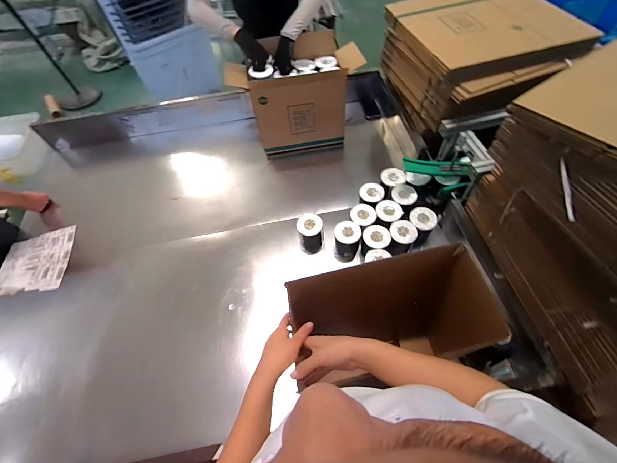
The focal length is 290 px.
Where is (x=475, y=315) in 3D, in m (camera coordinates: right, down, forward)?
(0.370, 0.186, 0.627)

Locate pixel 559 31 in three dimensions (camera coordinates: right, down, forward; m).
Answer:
(0.791, -0.628, 0.894)

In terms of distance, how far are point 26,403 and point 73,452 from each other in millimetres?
228

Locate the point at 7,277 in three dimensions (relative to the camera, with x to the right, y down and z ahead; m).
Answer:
(-1.156, 0.176, 1.111)

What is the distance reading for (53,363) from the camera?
959 mm

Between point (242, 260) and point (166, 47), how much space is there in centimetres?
199.3

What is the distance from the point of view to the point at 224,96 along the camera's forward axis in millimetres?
1425

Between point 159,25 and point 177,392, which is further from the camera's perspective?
point 159,25

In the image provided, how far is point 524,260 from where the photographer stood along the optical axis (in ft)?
2.667

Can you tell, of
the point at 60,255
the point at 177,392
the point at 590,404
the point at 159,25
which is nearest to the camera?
the point at 590,404

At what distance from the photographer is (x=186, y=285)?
1139 mm

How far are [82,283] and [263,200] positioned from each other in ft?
2.579

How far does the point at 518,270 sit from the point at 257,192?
104.1 centimetres

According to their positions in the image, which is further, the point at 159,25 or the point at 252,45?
the point at 159,25

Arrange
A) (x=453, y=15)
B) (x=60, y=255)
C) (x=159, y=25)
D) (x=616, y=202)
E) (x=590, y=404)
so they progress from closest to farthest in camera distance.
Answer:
(x=616, y=202) < (x=590, y=404) < (x=453, y=15) < (x=60, y=255) < (x=159, y=25)

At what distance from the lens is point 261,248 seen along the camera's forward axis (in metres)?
1.146

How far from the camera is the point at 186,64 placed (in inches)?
89.35

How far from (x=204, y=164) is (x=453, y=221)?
1114 millimetres

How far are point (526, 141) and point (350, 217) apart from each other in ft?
1.828

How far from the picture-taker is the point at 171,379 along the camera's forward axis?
951mm

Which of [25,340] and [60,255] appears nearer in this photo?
[25,340]

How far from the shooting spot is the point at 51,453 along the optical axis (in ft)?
2.785

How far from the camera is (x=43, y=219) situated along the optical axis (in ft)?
4.235
